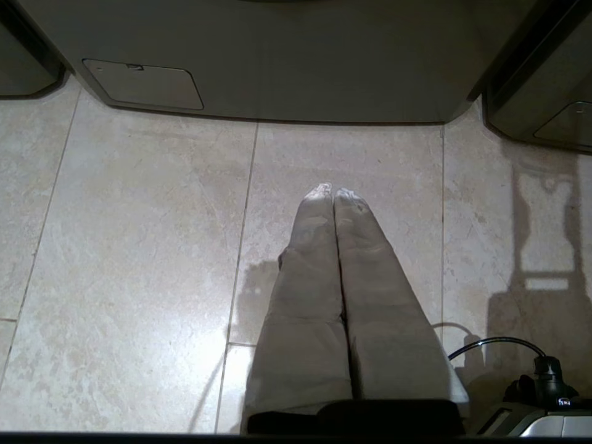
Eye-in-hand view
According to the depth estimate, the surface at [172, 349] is 623 mm from the camera.
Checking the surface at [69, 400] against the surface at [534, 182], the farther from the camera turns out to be the surface at [534, 182].
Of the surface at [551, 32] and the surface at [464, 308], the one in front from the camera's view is the surface at [551, 32].
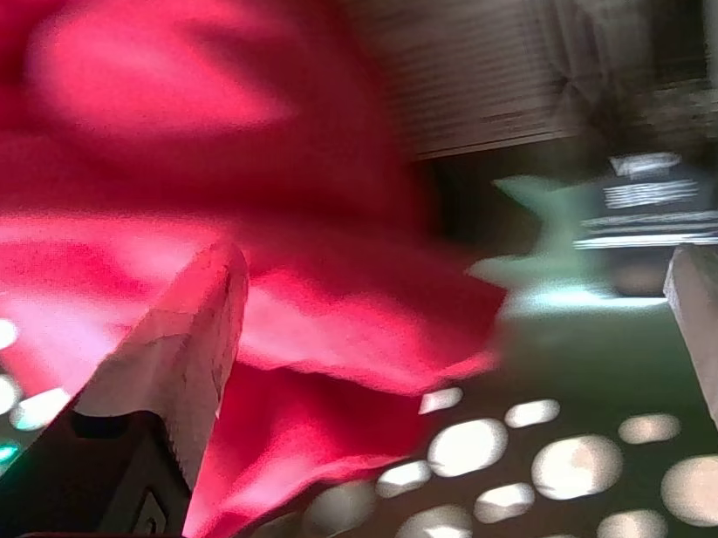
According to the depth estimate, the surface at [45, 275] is 173 mm from the camera.
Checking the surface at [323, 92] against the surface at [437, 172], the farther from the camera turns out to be the surface at [437, 172].
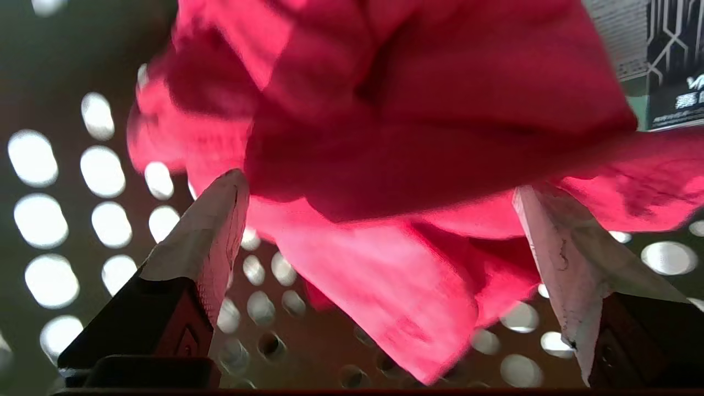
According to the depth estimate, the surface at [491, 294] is 194 mm from the camera.
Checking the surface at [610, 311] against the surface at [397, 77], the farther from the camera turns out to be the surface at [397, 77].
